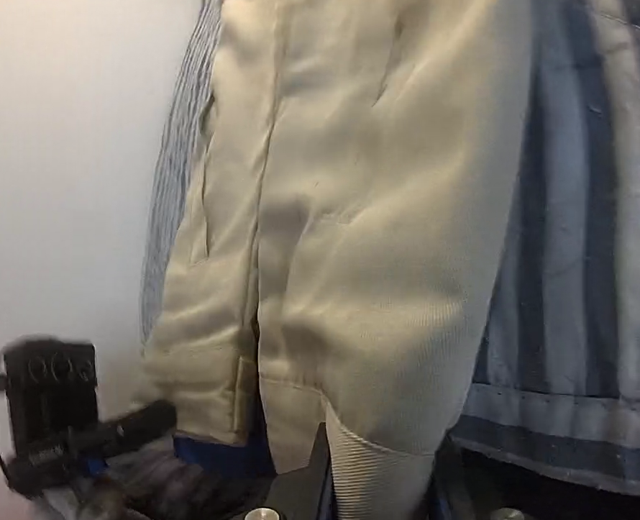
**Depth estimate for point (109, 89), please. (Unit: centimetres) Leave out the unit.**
67.1

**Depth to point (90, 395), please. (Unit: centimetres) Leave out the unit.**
34.0

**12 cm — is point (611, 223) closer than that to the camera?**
yes

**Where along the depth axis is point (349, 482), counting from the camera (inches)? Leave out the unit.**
3.4

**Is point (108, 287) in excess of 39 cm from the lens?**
yes

